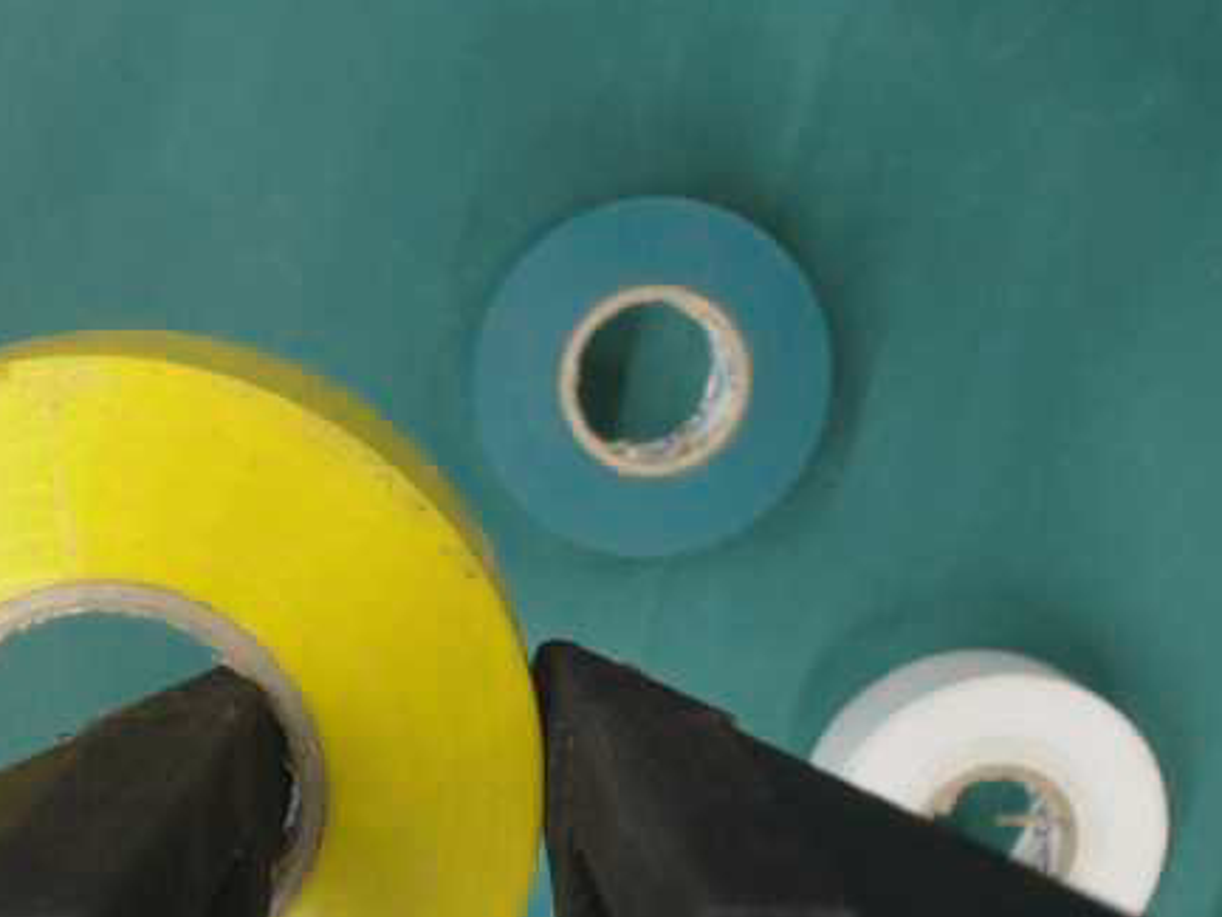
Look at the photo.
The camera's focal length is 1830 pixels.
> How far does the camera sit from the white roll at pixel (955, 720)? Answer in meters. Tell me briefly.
0.377 m or so.
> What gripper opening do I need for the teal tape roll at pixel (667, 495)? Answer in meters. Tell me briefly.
I'd put it at 0.069 m.
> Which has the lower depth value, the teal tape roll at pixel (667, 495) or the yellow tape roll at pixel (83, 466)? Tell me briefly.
The yellow tape roll.
